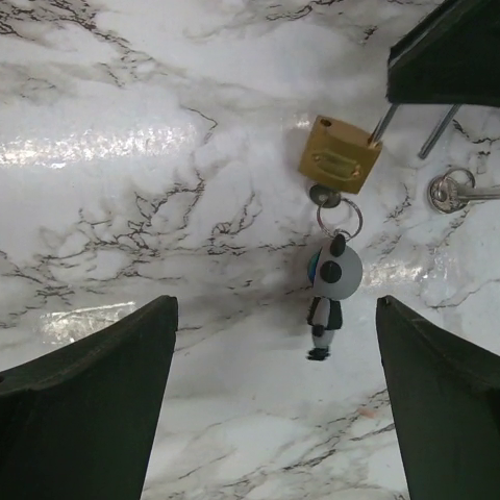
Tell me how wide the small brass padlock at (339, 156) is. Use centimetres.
3.2 centimetres
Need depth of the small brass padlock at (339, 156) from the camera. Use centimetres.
17.7 centimetres
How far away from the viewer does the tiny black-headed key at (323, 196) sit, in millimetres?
196 millimetres
